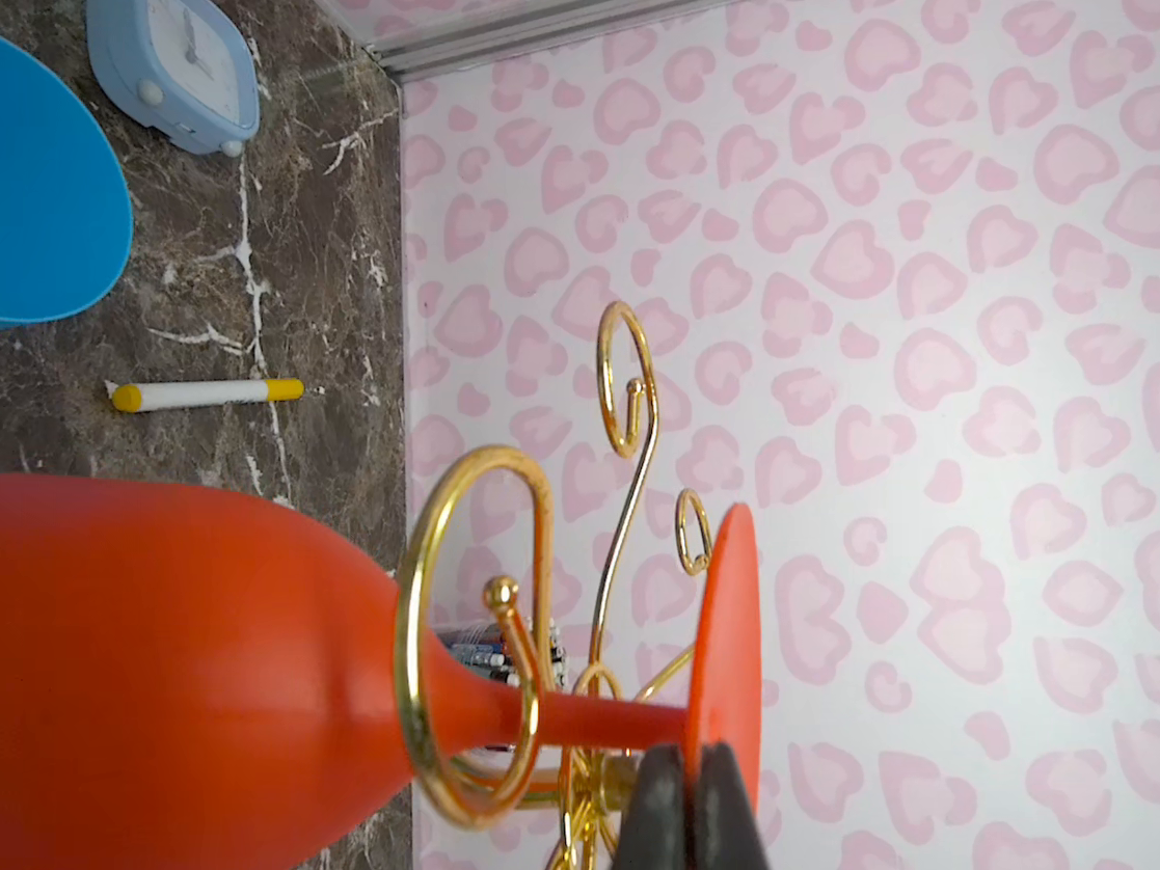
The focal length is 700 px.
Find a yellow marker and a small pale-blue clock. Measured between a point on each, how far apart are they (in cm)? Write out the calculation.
Yellow marker: at (179, 395), depth ≈ 42.5 cm
Small pale-blue clock: at (171, 57), depth ≈ 42.4 cm
Difference in the image plane ≈ 19.2 cm
Depth difference = 42.5 − 42.4 = 0.1 cm
Total distance = √(difference in the image plane² + depth difference²) = √(19.2² + 0.1²) = 19.2 cm
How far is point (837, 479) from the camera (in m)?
0.641
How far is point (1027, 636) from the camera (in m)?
0.592
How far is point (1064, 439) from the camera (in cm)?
61.4
